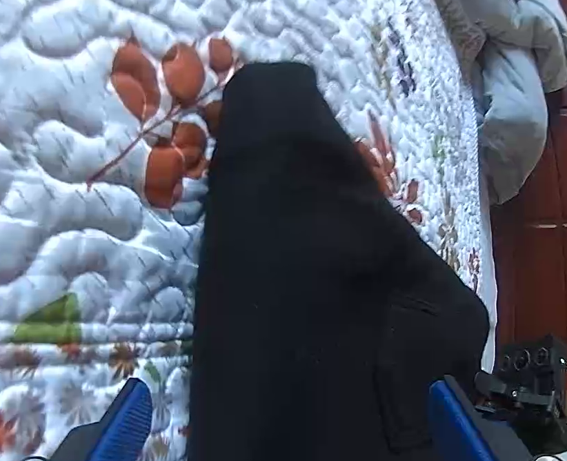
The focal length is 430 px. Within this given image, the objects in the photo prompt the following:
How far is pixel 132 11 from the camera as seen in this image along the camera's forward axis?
0.126m

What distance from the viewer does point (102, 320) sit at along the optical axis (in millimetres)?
116

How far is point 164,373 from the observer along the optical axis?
136 millimetres

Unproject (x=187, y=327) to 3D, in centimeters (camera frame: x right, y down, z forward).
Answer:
(-3.5, 3.5, 14.9)

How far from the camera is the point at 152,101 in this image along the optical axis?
0.134 m

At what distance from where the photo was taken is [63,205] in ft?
0.346

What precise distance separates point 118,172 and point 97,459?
0.273 feet

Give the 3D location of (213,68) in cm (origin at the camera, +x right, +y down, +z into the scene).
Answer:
(-2.8, -6.6, 16.1)

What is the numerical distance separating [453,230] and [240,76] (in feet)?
1.404

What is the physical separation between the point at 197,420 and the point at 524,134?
902mm

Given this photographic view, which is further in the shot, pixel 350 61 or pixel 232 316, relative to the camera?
pixel 350 61

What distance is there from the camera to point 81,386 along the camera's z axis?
0.105 m

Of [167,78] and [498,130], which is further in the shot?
[498,130]

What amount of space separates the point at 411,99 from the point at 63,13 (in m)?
0.374

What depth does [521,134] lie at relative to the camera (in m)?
0.788

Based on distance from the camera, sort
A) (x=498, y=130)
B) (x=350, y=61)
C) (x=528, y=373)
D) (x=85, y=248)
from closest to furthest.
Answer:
(x=85, y=248)
(x=350, y=61)
(x=528, y=373)
(x=498, y=130)

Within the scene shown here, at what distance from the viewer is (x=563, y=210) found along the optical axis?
3.205 feet

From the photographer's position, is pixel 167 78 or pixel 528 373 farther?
pixel 528 373

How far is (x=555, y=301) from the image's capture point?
941mm

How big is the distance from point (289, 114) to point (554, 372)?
370mm

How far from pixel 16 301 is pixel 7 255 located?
0.012m

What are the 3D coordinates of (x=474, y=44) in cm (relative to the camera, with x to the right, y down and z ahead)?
(38.9, -39.2, 75.4)

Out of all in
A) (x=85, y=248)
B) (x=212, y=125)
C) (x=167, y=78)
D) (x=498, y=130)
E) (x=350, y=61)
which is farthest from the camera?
(x=498, y=130)
